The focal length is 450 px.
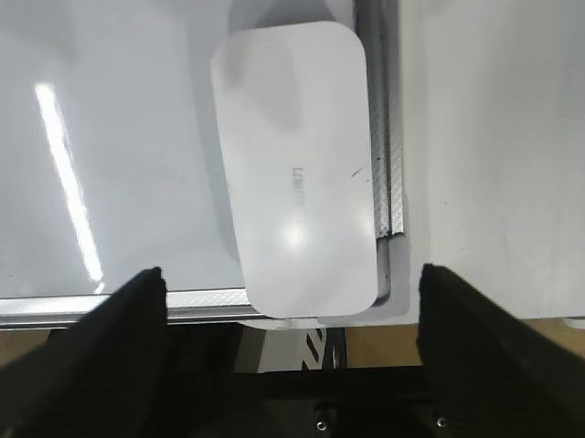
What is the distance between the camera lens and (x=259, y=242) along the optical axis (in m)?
0.203

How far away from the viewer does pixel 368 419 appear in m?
0.272

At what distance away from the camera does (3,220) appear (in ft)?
0.813

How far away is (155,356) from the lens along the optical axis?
0.104m

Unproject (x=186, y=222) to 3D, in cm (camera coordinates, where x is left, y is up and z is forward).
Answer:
(5.7, -1.1, 23.8)

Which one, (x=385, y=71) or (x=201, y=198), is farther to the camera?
(x=201, y=198)

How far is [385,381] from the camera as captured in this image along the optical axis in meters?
0.284

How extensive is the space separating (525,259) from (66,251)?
9.77 inches

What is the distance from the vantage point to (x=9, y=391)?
2.60 inches

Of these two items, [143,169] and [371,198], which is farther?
[143,169]

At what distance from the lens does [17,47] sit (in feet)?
0.707

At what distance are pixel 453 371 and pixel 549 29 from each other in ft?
0.561

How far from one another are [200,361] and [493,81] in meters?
0.244

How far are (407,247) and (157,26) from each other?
158 millimetres

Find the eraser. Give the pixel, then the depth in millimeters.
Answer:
(293, 164), 190 millimeters

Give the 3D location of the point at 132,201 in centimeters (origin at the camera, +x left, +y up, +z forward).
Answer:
(8.6, 0.1, 23.7)

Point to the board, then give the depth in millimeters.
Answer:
(110, 137), 226 millimeters

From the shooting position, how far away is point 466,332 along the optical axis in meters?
0.089

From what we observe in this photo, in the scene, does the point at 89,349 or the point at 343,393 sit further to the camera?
the point at 343,393
